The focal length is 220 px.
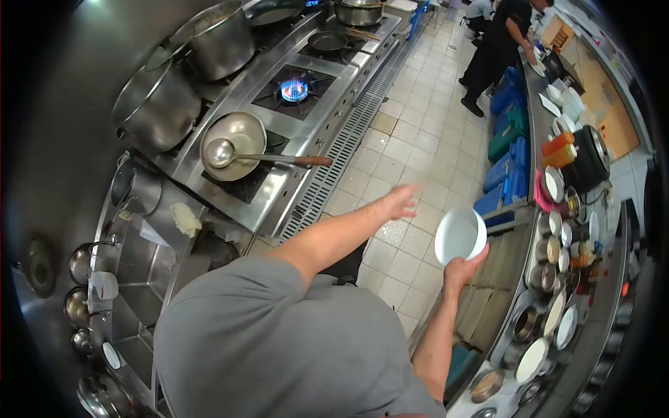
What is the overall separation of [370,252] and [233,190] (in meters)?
1.098

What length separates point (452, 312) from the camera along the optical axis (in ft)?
1.411

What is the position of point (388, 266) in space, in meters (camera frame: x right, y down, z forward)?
(0.391, 0.441, 1.539)

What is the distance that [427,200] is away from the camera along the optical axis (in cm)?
165.9

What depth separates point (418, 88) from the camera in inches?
80.28

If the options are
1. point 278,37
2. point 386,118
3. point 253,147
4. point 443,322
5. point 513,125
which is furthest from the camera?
point 386,118

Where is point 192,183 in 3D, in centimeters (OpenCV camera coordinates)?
(-64.0, -10.8, 79.8)

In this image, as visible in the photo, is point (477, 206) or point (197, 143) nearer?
point (197, 143)

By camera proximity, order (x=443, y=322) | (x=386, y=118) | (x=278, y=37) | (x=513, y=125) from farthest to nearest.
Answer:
(x=386, y=118)
(x=513, y=125)
(x=278, y=37)
(x=443, y=322)

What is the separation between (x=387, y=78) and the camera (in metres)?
2.062

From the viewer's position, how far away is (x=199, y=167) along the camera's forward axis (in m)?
0.828

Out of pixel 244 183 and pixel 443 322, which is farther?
pixel 244 183

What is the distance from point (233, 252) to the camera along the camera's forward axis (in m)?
1.486

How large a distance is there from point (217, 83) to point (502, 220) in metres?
1.775

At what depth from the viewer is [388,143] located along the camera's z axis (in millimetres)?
1802

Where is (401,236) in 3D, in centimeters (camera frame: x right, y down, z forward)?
(49.7, 22.0, 159.4)

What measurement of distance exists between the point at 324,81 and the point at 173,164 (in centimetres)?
82.8

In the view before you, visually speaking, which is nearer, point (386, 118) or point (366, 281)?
point (366, 281)

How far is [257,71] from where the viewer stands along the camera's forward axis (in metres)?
0.914

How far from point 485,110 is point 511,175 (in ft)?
4.900

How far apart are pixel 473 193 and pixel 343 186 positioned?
119.6cm

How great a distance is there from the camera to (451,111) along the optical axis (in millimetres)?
1934

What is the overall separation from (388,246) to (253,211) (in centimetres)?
110.6
